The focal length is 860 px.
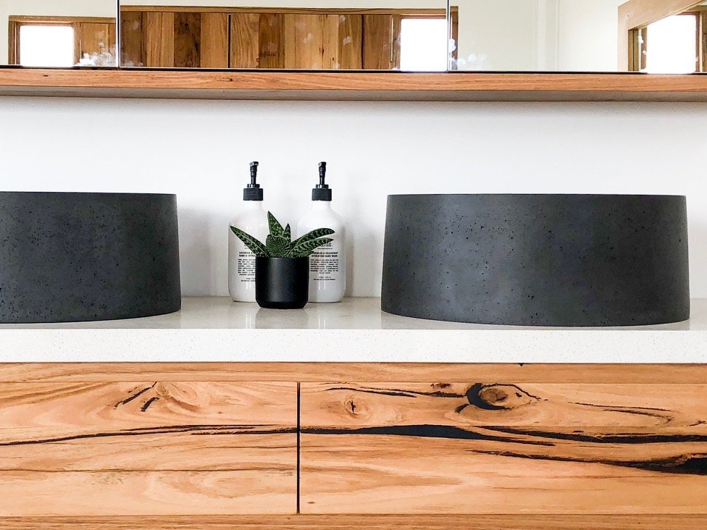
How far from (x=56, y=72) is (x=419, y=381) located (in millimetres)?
670

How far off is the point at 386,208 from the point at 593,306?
352mm

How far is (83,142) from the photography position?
4.30ft

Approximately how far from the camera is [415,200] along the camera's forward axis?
114cm

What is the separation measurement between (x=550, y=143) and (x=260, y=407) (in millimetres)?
693

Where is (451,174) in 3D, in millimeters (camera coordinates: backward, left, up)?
(-1383, -154, 146)

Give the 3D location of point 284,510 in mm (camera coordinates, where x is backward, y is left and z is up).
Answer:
(-981, 80, -280)

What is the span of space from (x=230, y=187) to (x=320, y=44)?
27cm

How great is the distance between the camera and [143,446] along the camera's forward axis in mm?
956

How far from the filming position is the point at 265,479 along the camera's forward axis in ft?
3.20

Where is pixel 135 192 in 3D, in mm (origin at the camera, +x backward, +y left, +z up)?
(-1274, 332, 111)

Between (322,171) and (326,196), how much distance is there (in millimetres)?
39

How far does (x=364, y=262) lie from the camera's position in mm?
1374

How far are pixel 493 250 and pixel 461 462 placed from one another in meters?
0.26

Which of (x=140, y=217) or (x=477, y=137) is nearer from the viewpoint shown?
(x=140, y=217)

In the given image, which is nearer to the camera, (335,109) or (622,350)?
(622,350)

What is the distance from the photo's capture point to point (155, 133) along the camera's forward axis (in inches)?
52.4

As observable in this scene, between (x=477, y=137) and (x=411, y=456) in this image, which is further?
(x=477, y=137)

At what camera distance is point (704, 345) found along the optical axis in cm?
104

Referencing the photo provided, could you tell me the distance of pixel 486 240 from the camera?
3.54 ft

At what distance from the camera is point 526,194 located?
108 cm
